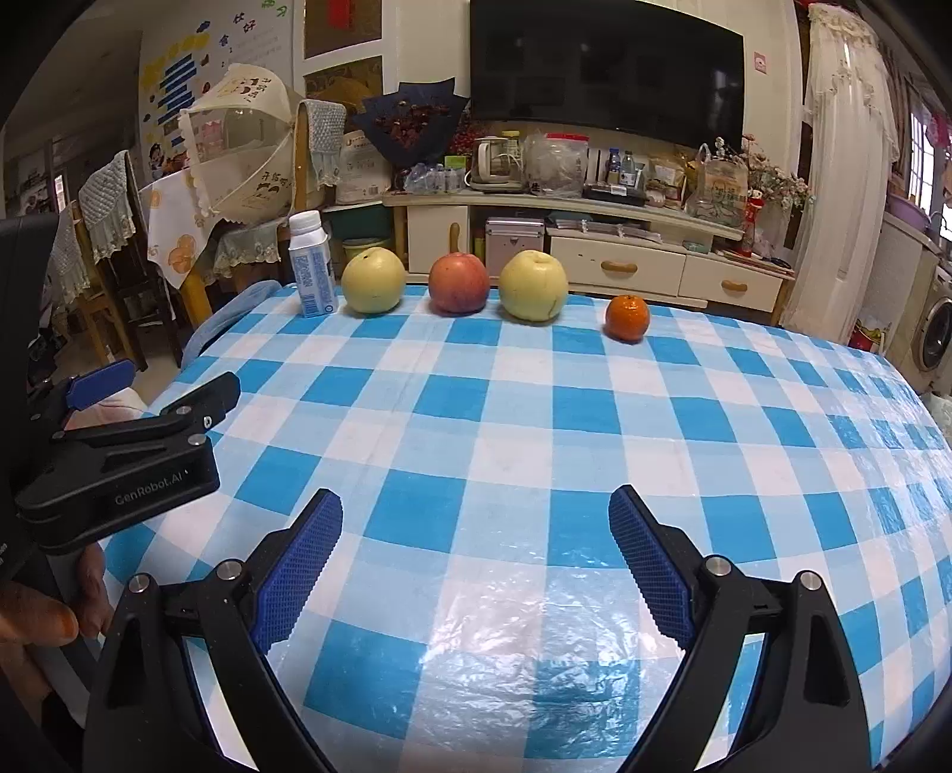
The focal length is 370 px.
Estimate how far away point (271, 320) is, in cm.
43.9
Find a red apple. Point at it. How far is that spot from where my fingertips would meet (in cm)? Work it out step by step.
Where the fingertips would meet: pixel (482, 494), depth ≈ 12.9 cm
Red apple: pixel (457, 277), depth ≈ 39.6 cm
Forward = object depth - fingertip depth = 39.6 - 12.9 = 26.7 cm
Right of the fingertips ≈ -2.5 cm
Down from the fingertips ≈ -16.5 cm
Total distance = √(forward² + right² + down²) = √(26.7² + (-2.5)² + (-16.5)²) = 31.5 cm
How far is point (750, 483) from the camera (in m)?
0.22
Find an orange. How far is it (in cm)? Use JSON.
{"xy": [626, 315], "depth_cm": 36.6}
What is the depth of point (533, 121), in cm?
121.4
